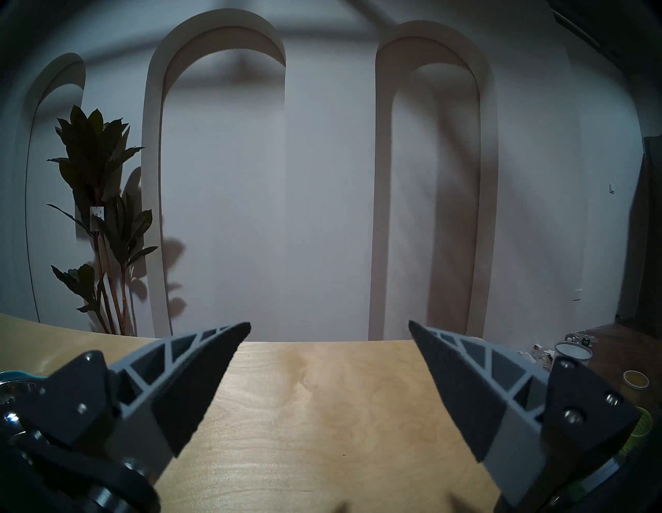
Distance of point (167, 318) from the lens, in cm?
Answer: About 157 centimetres.
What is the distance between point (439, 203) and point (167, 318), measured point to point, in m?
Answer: About 1.96 metres.
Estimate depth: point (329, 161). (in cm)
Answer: Point (329, 161) sits about 135 centimetres away.
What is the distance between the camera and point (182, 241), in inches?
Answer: 60 inches or so.
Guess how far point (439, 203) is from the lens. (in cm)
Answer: About 163 centimetres.
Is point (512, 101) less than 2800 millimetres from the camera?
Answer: Yes
